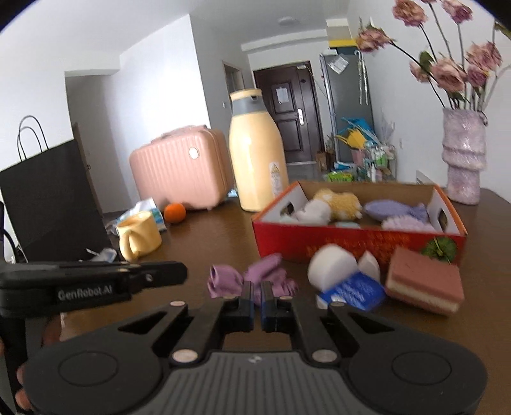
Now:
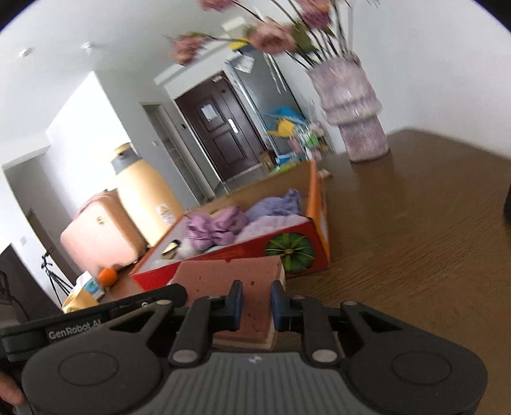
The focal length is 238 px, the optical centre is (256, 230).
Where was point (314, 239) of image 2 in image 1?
[460, 251]
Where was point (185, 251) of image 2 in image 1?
[310, 217]
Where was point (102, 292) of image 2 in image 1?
[164, 226]
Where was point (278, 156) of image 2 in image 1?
[338, 162]
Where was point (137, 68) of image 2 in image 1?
[230, 28]
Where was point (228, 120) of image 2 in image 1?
[298, 110]
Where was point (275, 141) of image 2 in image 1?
[339, 146]
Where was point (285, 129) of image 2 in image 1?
[355, 140]
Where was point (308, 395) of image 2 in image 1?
on the gripper
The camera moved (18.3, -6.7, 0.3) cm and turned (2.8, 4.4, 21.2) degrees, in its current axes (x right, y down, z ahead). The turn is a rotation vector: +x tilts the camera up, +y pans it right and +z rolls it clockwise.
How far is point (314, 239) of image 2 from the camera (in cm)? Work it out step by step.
In image 1: (460, 251)
Lens distortion: too large to triangulate
Estimated depth ~ 24.4 cm
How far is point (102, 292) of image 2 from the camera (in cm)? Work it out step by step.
In image 1: (164, 226)
Lens distortion: too large to triangulate
Estimated depth ~ 58.0 cm
